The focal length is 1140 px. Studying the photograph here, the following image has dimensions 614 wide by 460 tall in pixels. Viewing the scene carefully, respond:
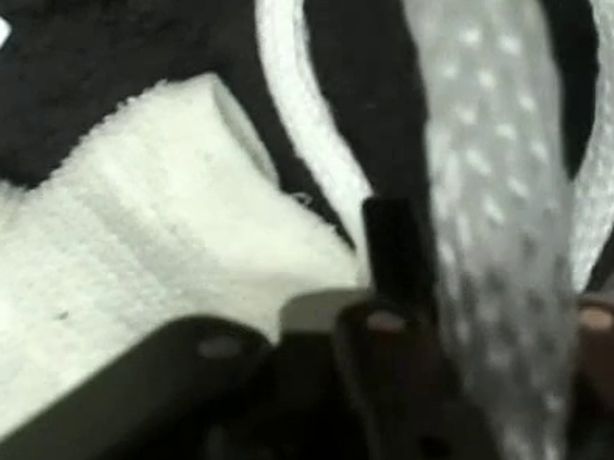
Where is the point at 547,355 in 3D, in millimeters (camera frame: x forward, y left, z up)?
(126, -25, -13)

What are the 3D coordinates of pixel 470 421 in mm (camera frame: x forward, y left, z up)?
(106, -14, -17)

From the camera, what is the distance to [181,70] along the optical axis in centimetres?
33.8

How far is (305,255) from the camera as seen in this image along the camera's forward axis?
0.355 meters

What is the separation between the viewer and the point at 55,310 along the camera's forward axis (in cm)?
32.3

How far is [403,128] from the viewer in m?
0.351

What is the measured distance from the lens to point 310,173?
1.167 feet

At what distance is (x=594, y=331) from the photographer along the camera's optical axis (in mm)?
132

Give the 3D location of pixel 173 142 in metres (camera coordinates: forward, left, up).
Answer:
(0.333, 0.040, 0.026)

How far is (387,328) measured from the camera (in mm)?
129

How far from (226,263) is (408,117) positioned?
0.234 feet

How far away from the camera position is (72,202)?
329 mm

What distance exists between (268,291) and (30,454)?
24.8 centimetres

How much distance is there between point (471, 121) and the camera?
0.121 meters
